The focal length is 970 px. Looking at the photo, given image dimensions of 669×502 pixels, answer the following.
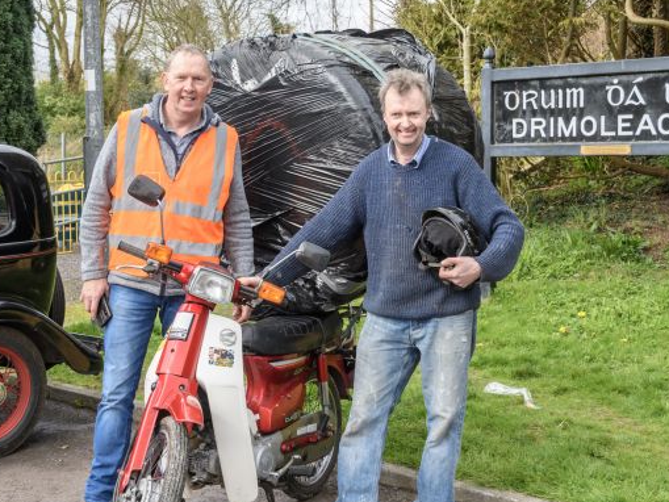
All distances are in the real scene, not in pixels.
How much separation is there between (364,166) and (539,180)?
30.2 ft

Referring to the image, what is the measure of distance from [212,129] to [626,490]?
239 centimetres

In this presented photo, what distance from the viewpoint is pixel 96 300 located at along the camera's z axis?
394 centimetres

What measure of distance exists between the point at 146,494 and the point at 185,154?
1371 mm

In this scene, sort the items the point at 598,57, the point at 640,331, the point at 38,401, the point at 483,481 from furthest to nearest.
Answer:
1. the point at 598,57
2. the point at 640,331
3. the point at 38,401
4. the point at 483,481

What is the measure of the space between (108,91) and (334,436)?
27.7m

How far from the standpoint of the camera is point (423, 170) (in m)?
3.59

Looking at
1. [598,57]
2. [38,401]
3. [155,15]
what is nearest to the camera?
[38,401]

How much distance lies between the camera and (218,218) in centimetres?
400

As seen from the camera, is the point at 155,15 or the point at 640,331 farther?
the point at 155,15

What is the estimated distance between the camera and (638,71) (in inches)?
301

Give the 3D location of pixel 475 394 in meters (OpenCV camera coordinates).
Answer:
(0.86, 0.88, 5.92)

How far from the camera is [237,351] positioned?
11.9 feet

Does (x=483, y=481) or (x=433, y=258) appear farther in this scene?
(x=483, y=481)

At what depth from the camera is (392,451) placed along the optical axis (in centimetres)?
500

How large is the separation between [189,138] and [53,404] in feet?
10.3

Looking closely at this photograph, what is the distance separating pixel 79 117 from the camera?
27593mm

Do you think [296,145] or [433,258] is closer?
[433,258]

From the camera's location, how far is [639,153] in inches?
303

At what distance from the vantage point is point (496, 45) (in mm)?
12756

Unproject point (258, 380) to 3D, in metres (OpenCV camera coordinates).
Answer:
(-0.31, 0.53, 4.01)

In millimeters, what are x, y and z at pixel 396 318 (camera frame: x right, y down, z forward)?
(230, 252, 3624)

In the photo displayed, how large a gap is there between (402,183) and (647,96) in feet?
15.4
